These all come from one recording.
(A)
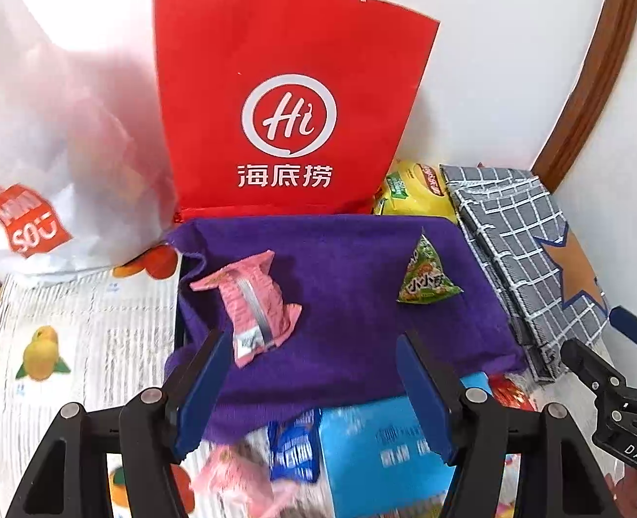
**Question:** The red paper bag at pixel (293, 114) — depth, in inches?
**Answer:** 9.5 in

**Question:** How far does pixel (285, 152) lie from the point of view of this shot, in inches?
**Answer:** 10.7 in

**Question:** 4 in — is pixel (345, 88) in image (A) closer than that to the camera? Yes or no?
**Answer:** no

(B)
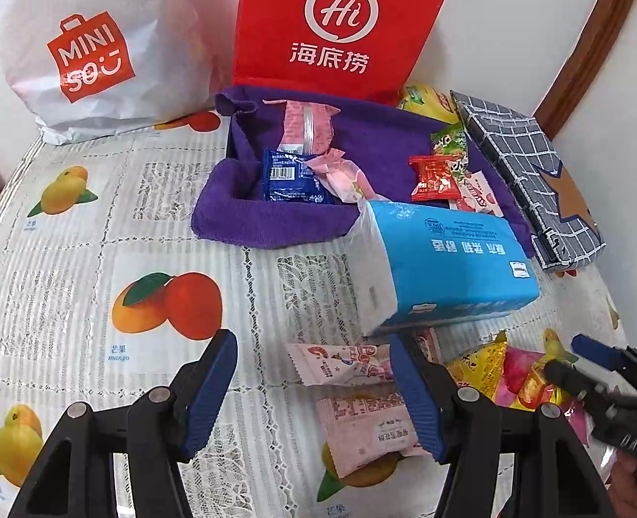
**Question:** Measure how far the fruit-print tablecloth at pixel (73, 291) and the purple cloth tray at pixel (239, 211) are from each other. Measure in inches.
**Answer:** 5.8 in

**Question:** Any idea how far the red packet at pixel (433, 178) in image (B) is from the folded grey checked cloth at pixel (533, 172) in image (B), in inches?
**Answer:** 11.3 in

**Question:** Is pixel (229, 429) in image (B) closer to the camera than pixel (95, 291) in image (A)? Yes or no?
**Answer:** yes

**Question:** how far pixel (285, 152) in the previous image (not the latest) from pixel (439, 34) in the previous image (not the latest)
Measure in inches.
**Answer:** 10.6 in

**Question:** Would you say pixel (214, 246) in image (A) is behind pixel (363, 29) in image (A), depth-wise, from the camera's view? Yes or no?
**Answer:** yes

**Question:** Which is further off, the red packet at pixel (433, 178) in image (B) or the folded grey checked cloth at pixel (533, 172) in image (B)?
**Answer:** the folded grey checked cloth

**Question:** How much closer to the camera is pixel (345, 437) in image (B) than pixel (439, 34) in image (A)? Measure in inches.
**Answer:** 5.0 in

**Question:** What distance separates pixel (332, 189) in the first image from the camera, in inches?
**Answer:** 12.5 in

